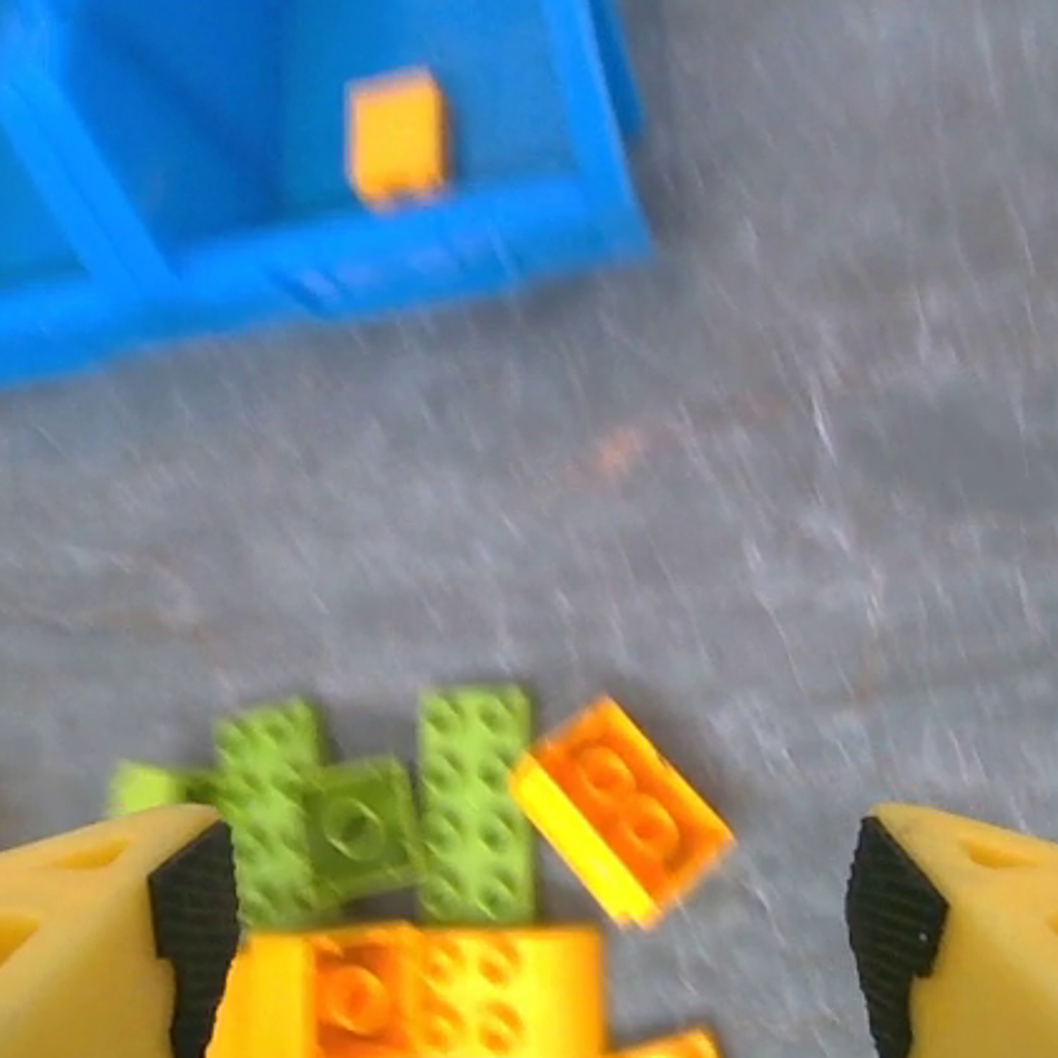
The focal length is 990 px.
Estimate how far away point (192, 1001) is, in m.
0.084
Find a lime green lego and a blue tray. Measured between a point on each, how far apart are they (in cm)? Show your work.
Lime green lego: at (473, 737), depth: about 28.2 cm
Blue tray: at (33, 116), depth: about 26.4 cm
Gap across the image: about 20.9 cm
Depth gap = 28.2 - 26.4 = 1.8 cm
Total distance = sqrt(gap across the image^2 + depth gap^2) = sqrt(20.9^2 + 1.8^2) = 21.0 cm
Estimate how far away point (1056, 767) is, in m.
0.247
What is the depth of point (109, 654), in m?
0.336
